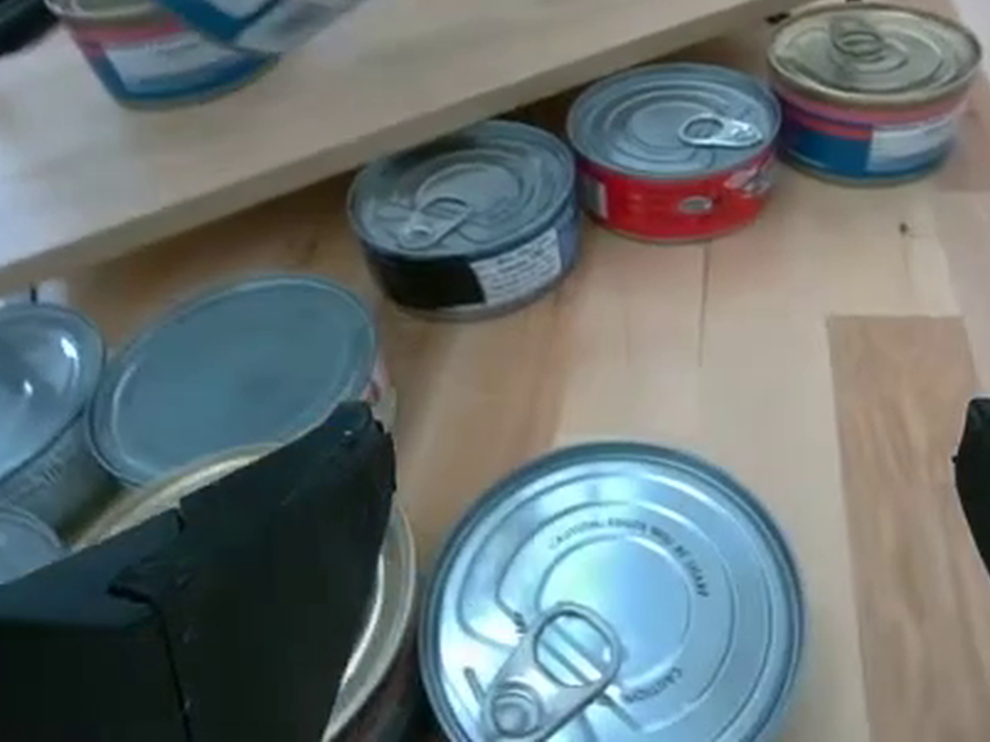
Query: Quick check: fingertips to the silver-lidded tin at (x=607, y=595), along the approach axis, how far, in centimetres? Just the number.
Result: 5.1
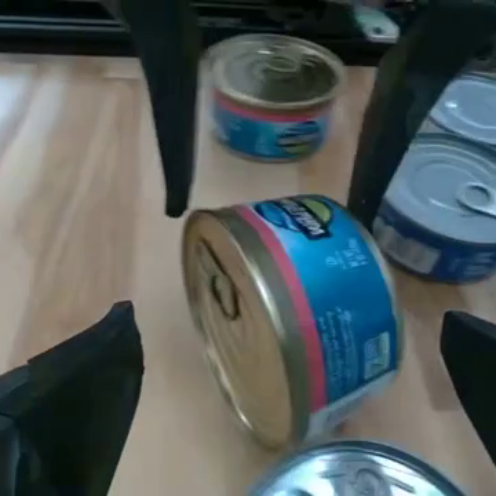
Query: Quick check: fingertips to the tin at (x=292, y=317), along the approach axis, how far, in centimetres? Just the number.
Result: 1.3
